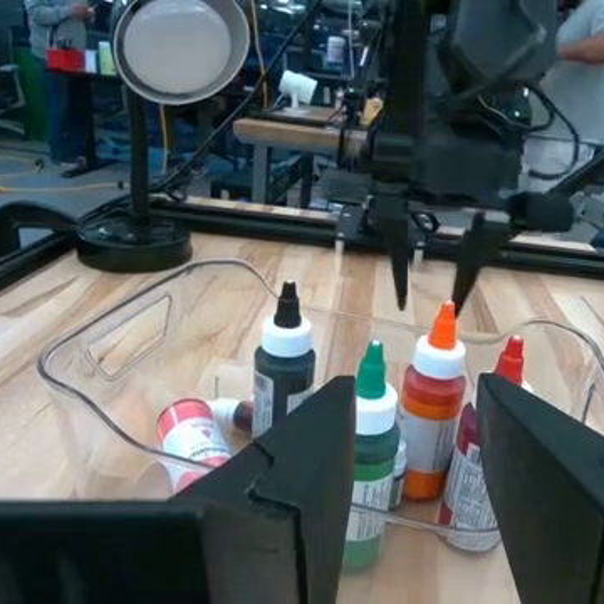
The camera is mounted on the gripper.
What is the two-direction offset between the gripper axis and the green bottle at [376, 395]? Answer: left by 0.008 metres, then down by 0.067 metres
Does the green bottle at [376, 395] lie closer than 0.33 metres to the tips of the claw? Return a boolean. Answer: true
